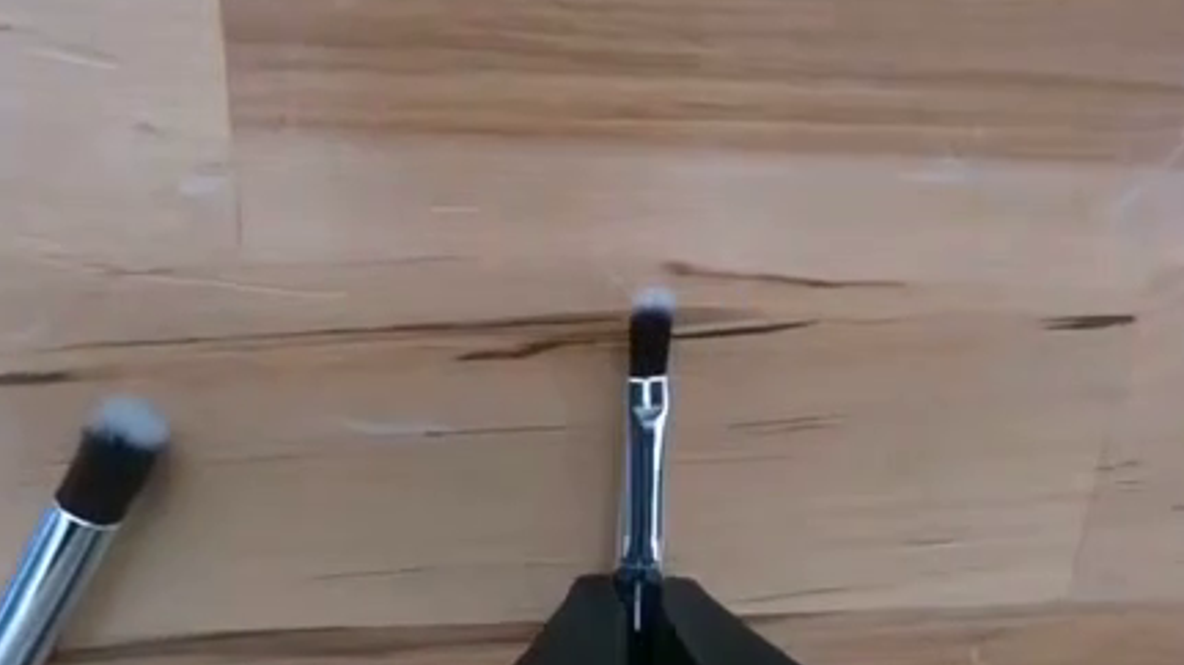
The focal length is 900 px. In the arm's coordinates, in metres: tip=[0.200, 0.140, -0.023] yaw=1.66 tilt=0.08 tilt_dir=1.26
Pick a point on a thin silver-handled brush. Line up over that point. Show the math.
Thin silver-handled brush: at (641, 441)
Going straight down, the gripper lands at: (645, 609)
Error right in the picture: about -0.001 m
Error up in the picture: about 0.022 m
Picture right, in the arm's axes = (cos(yaw), sin(yaw)) = (cos(1.66), sin(1.66)) = (-0.089, 0.996)
Picture up, in the arm's axes = (-sin(yaw), cos(yaw)) = (-0.996, -0.089)
Move = error right * picture right + error up * picture up = -0.001 * (-0.089, 0.996) + 0.022 * (-0.996, -0.089) = (-0.022, -0.003) m
Target = tip + move = (0.200, 0.140) + (-0.022, -0.003) = (0.178, 0.137) m
Length of the move = sqrt((-0.022)^2 + (-0.003)^2) = 0.022 m
Lined up to begin with (within 0.02 m)? 0.022 >= 0.02, so no
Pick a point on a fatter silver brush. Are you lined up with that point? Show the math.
Fatter silver brush: at (37, 603)
Going straight down, the gripper lands at: (645, 609)
Error right in the picture: about -0.069 m
Error up in the picture: about 0.008 m
Picture right, in the arm's axes = (cos(yaw), sin(yaw)) = (cos(1.66), sin(1.66)) = (-0.089, 0.996)
Picture up, in the arm's axes = (-sin(yaw), cos(yaw)) = (-0.996, -0.089)
Move = error right * picture right + error up * picture up = -0.069 * (-0.089, 0.996) + 0.008 * (-0.996, -0.089) = (-0.002, -0.069) m
Target = tip + move = (0.200, 0.140) + (-0.002, -0.069) = (0.198, 0.071) m
Length of the move = sqrt((-0.002)^2 + (-0.069)^2) = 0.069 m
Lined up (within 0.02 m)? 0.069 >= 0.02, so no
